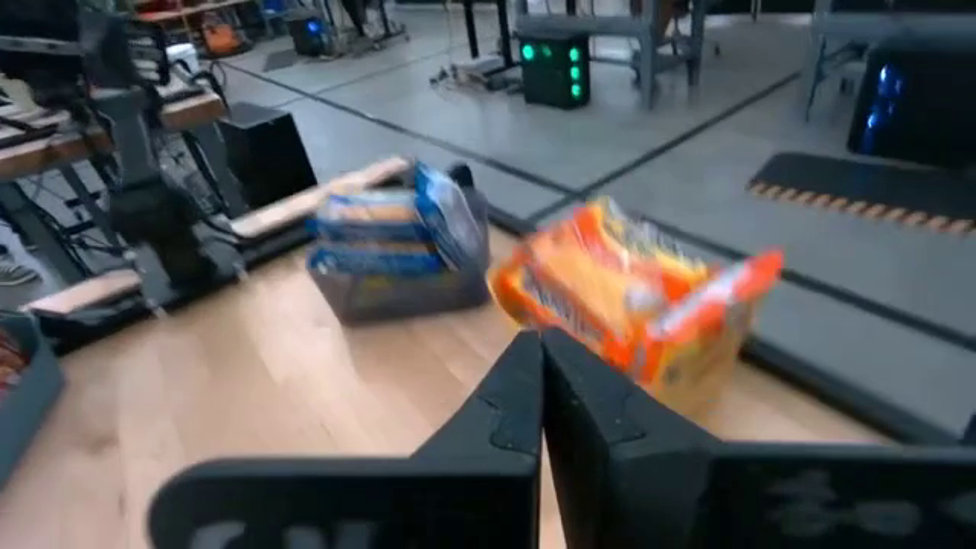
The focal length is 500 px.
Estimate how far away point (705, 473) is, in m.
0.039
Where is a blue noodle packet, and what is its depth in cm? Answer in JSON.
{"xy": [452, 226], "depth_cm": 51.3}
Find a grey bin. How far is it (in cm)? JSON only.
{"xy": [25, 406], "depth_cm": 48.1}
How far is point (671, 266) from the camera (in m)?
0.382
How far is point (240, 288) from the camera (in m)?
0.645
